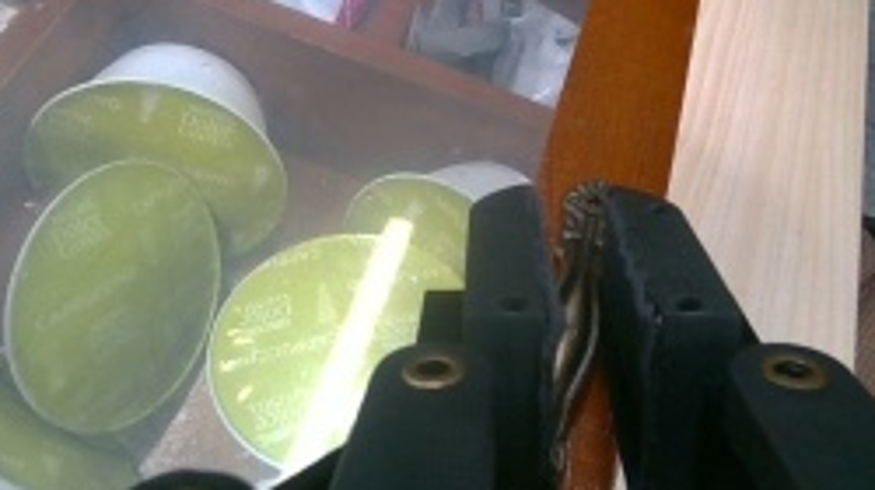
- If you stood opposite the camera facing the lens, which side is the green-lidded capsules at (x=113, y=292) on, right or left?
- right
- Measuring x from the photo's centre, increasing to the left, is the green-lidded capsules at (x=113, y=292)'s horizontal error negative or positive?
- positive
